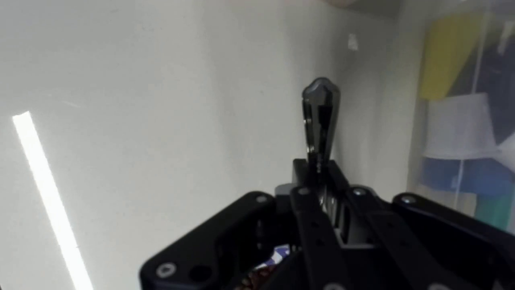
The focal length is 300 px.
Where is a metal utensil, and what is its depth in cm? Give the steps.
Location: (321, 102)
Edges: (321, 77), (321, 171)
Size in the image = 171 − 77 = 94 px
Physical size ≈ 5.0 cm
Depth = focal length × physical size ÷ size in the image = 300 × 5.0 ÷ 94 = 16.0 cm
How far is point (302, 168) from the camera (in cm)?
15.4
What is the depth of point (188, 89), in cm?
21.5
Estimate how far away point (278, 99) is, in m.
0.23
